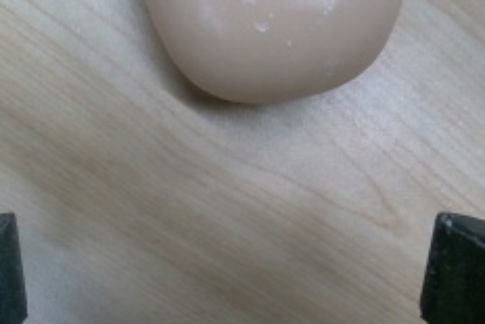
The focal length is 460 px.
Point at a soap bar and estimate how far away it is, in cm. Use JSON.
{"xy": [274, 26], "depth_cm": 8.4}
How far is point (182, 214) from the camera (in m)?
0.114
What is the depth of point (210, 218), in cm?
11.5
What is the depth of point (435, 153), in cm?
11.6
